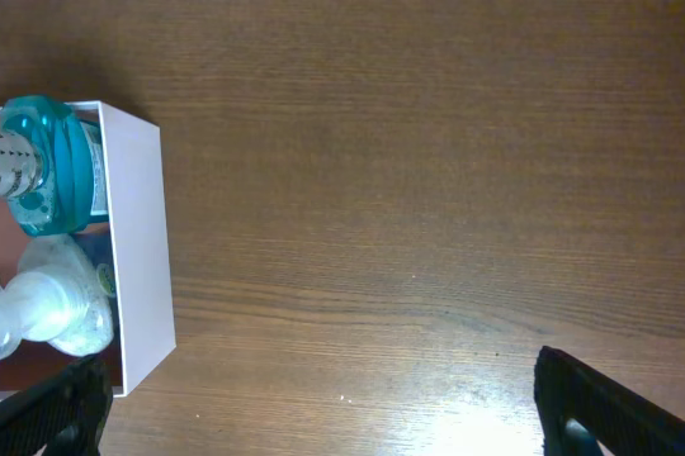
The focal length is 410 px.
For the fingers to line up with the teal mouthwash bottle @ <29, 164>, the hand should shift 13.7 cm left.
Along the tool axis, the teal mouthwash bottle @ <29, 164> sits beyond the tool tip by 12.2 cm.
